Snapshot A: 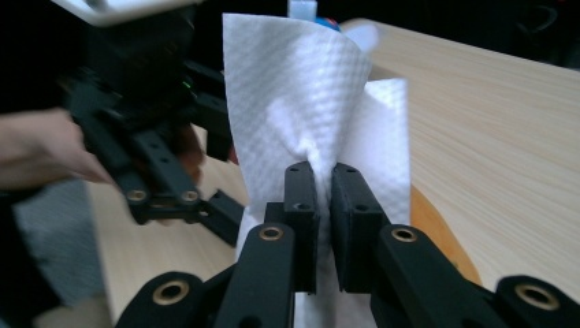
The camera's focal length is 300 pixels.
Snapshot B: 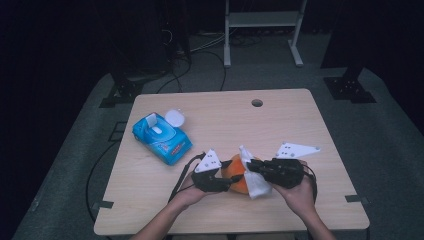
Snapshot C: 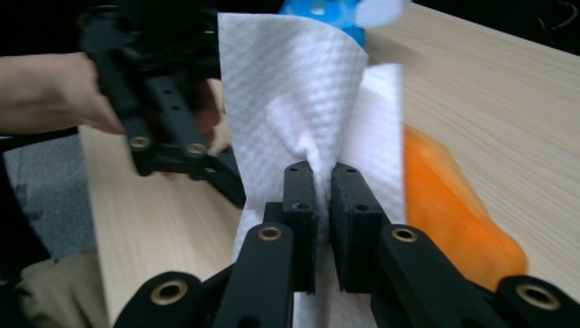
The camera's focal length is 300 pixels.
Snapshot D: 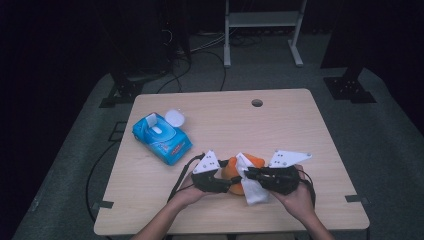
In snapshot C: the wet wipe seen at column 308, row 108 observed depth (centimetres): 10
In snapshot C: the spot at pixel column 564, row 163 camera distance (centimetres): 27
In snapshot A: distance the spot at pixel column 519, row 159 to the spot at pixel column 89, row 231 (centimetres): 148
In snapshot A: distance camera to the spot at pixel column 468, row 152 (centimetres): 31
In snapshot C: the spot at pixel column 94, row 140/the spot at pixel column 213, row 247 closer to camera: spot at pixel column 213, row 247
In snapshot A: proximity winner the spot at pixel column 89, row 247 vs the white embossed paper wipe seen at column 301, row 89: white embossed paper wipe seen at column 301, row 89
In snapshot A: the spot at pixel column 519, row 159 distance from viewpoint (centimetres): 30
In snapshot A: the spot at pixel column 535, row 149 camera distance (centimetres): 30
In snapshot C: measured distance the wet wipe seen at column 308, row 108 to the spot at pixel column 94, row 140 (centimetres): 33
